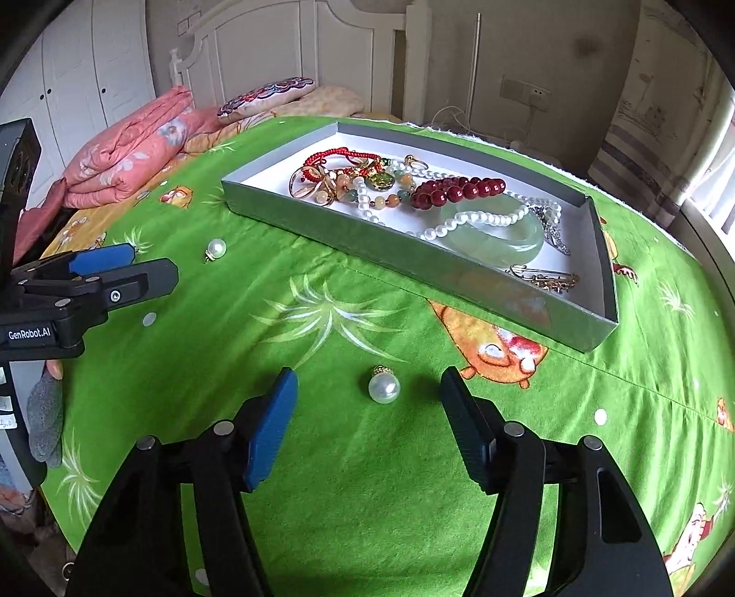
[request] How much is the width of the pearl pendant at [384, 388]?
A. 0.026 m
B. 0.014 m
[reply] B. 0.014 m
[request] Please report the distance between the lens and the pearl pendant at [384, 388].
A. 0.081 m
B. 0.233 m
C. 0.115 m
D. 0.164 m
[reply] C. 0.115 m
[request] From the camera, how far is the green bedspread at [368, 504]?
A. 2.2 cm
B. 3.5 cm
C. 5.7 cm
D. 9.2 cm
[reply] D. 9.2 cm
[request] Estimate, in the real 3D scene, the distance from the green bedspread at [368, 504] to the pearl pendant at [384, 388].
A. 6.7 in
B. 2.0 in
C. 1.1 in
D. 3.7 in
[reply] B. 2.0 in
